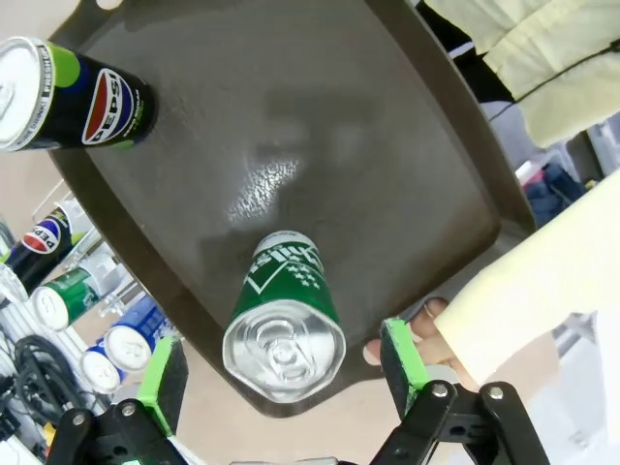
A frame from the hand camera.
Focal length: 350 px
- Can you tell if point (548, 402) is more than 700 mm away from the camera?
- yes
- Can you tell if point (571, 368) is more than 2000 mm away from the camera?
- no
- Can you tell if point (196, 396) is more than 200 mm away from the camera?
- yes
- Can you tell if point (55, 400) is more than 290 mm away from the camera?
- yes
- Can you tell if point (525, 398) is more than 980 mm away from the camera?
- no
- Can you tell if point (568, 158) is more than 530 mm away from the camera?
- yes
